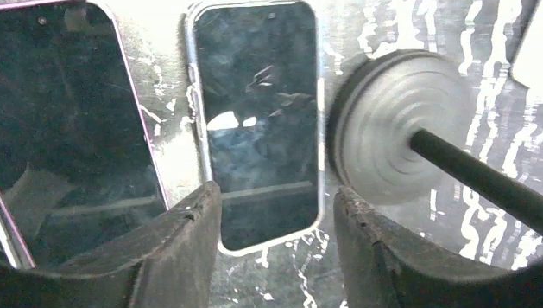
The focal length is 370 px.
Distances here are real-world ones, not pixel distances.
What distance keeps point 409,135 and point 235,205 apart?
125 millimetres

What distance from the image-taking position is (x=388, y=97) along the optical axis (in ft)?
0.779

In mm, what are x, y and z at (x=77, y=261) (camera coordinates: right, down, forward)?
(-40, 22, 77)

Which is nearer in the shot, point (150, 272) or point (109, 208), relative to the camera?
point (150, 272)

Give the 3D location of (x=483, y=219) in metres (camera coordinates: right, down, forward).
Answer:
(0.208, 0.064, 0.358)

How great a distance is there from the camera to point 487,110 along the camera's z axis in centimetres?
30.8

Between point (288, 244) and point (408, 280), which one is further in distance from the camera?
point (288, 244)

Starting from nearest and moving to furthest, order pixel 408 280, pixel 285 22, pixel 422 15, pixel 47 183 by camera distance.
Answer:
pixel 408 280
pixel 47 183
pixel 285 22
pixel 422 15

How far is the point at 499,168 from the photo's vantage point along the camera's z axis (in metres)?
0.341

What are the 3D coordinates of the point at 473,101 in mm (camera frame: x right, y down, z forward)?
(165, -43, 297)

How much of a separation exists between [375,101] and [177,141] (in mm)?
124

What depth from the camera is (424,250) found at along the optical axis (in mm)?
81

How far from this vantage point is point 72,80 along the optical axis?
0.170 m

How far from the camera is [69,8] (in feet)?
0.529

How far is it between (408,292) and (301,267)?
221 mm

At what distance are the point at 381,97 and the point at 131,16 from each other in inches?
5.96

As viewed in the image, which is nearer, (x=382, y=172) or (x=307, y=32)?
(x=307, y=32)

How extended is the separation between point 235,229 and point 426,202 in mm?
175

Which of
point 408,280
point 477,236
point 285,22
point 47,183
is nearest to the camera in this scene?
point 408,280

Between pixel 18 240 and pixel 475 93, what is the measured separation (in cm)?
32.2

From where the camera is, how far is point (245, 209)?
0.231 meters

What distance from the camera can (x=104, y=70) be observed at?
0.571ft

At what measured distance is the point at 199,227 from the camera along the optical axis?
0.117m
